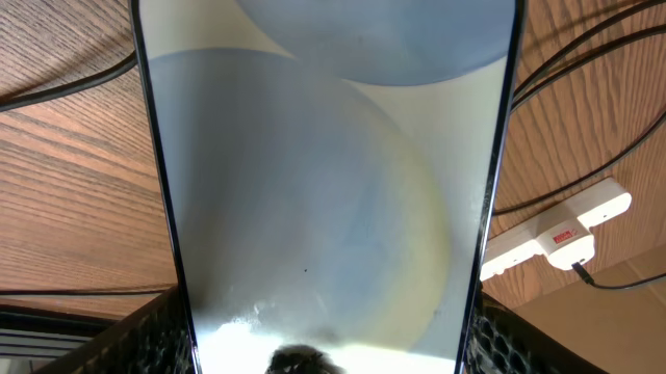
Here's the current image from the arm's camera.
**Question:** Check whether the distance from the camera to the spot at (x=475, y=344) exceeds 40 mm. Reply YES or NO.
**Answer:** YES

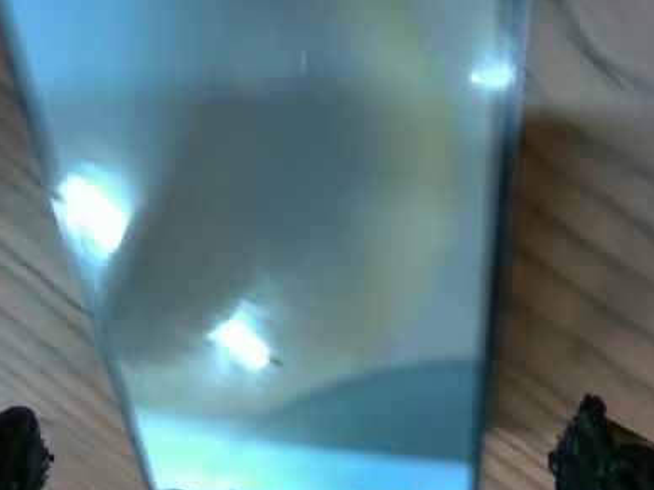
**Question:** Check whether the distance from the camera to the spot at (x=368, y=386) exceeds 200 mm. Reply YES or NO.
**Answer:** NO

